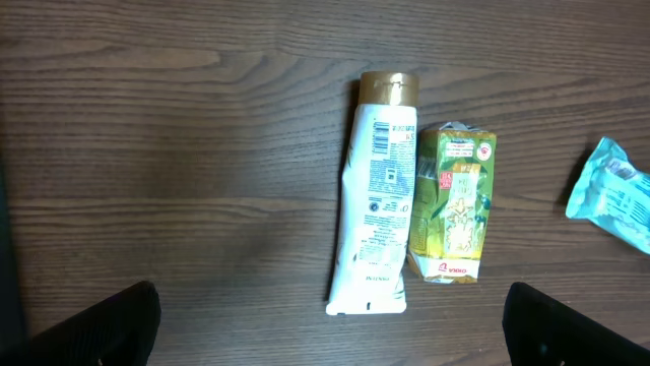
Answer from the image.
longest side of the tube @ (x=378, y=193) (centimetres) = 20.5
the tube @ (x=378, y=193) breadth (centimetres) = 6.1
